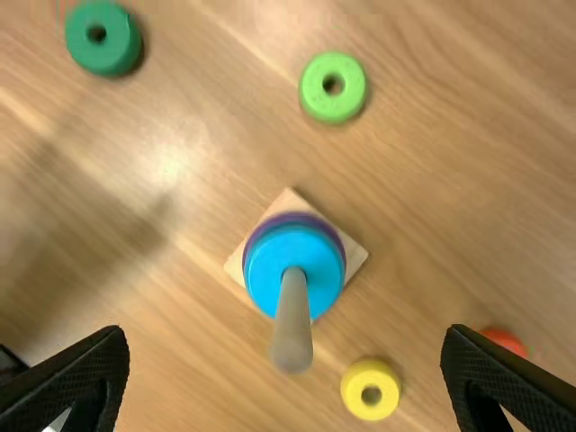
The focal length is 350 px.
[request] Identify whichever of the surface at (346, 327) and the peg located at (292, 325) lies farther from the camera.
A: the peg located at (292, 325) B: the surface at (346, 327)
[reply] B
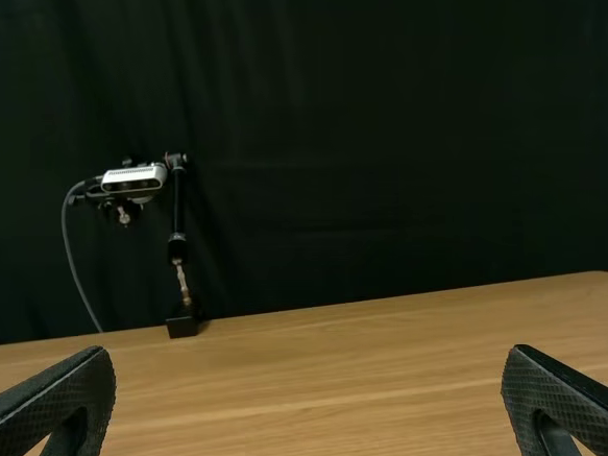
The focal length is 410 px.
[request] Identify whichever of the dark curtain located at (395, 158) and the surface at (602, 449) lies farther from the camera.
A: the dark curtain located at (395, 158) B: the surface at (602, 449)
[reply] A
